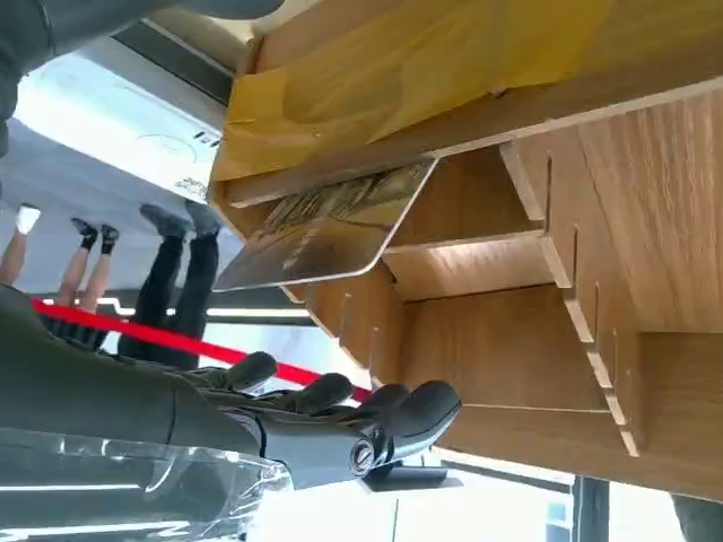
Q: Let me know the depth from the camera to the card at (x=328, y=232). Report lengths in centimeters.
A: 11.5
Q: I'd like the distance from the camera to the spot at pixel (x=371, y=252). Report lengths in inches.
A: 3.8
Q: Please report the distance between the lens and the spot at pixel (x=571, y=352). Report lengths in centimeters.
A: 19.3
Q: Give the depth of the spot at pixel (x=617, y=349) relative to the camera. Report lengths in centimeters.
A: 17.1
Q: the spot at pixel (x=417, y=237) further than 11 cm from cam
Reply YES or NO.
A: YES
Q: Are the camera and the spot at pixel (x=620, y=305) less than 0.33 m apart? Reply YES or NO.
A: YES
